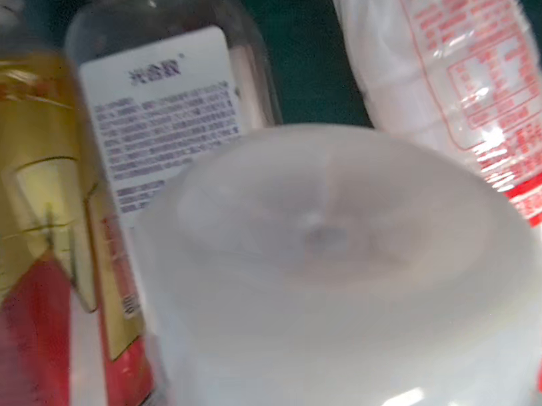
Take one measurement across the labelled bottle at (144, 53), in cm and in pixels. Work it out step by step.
Actual size ≈ 6.2 cm
Edges: (74, 69), (255, 28)
Size in the image = √((255 − 74)² + (69 − 28)²) = 186 px
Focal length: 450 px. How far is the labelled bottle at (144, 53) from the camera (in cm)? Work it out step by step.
Distance = focal length × actual size / size in the image = 450 × 6.2 / 186 = 15.0 cm
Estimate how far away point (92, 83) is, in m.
0.15
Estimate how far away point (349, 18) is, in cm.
13.3
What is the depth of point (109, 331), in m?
0.15
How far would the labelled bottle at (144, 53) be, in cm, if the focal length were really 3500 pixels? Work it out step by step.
Distance = focal length × actual size / size in the image = 3500 × 6.2 / 186 = 116.7 cm
